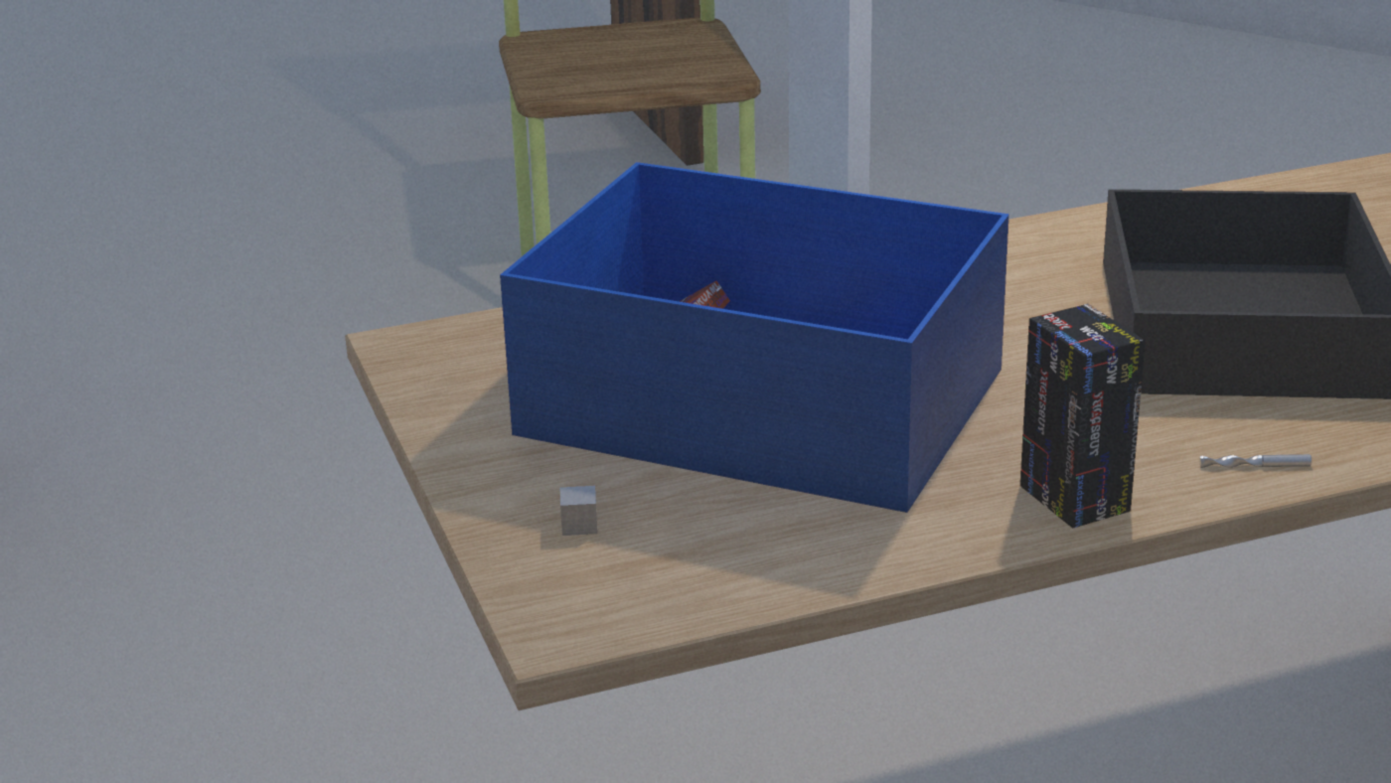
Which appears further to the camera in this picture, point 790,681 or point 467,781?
point 790,681

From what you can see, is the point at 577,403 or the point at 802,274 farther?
the point at 802,274

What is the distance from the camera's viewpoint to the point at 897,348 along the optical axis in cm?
179.7

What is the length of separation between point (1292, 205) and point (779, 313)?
58.3 cm

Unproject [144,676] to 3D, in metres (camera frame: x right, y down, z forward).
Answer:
(-0.779, 0.403, 2.953)

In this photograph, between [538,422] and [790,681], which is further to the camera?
[790,681]

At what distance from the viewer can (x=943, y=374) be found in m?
1.902

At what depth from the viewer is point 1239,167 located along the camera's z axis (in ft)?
14.873

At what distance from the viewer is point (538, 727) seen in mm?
2823

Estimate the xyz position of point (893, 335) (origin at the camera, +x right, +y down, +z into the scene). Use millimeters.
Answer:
(203, -57, 2137)

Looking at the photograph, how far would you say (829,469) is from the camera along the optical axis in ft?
6.172

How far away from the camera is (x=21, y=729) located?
2.848 meters

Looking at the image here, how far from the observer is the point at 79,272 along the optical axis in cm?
419.2

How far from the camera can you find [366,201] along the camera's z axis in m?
4.488

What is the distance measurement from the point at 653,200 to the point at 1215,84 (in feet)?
10.314

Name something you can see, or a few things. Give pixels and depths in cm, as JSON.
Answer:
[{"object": "bin", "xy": [1251, 274], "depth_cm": 228.7}]

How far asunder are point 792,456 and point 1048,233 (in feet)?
2.148

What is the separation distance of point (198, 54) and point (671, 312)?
382.5 centimetres
